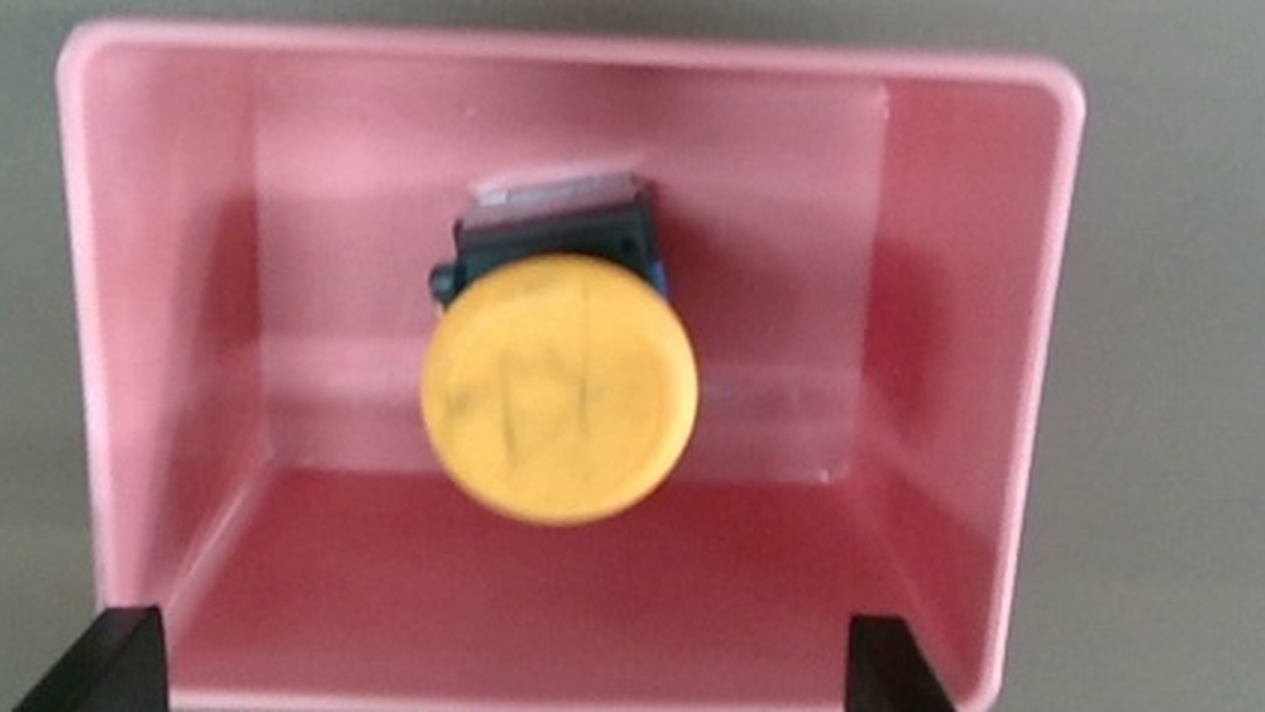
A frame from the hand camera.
Q: Suppose the arm on whichever side of the frame is closer handles the pink bin located at 270,180. Is that the left-side arm?
A) no B) yes
A: B)
Q: Suppose the pink bin located at 270,180 gets the label 'smaller item' and the yellow button located at 557,381 gets 'larger item'. Is that labeling mistaken?
A) yes B) no
A: A)
